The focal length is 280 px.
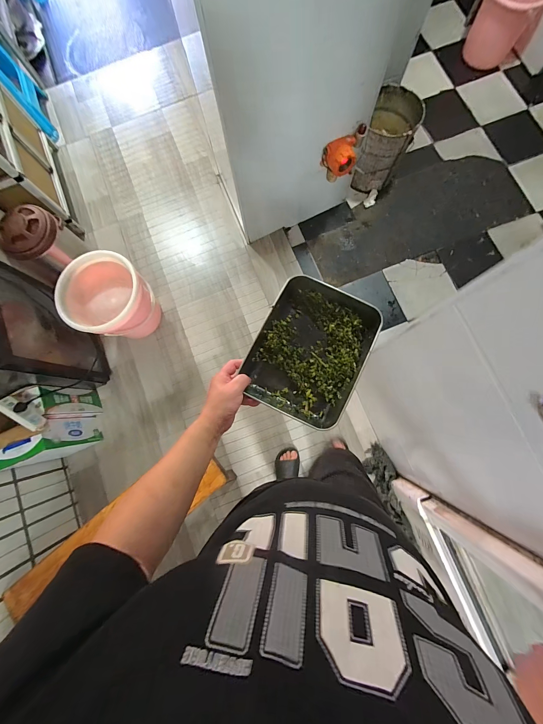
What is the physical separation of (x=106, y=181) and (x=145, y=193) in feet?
0.78

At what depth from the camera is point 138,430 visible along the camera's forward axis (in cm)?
132.0

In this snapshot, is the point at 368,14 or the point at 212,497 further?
the point at 212,497

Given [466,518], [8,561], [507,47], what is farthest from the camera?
[507,47]

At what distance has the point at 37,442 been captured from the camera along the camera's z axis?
102.3 centimetres

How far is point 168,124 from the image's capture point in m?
1.57

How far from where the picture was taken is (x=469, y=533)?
2.352ft

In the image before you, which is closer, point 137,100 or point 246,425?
point 246,425

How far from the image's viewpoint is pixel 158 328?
1.41 m

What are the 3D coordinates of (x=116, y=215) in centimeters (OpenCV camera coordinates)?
(-86.3, -81.4, 156.4)

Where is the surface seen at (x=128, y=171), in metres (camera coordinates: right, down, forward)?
(-0.810, -1.078, 1.594)

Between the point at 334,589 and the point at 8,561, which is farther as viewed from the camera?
the point at 8,561

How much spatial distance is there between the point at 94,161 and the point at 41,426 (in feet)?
4.95

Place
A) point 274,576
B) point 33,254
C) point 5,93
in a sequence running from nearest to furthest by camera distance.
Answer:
1. point 274,576
2. point 33,254
3. point 5,93

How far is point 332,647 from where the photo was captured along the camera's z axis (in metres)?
0.19

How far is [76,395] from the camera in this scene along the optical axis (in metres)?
1.21

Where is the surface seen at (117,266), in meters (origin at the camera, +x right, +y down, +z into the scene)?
(-0.649, -0.402, 1.187)

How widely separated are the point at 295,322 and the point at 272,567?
0.39m

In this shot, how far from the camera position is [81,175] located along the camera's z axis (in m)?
1.58

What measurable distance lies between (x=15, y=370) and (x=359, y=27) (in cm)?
153.8

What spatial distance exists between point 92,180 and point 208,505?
184.8 cm

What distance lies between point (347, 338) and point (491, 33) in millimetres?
2231

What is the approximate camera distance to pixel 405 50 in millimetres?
1195
